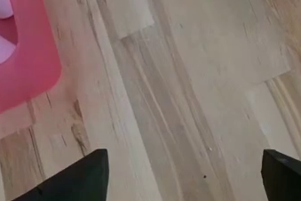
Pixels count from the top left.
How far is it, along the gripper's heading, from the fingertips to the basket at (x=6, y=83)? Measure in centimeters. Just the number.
12.8

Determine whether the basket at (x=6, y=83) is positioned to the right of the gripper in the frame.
No

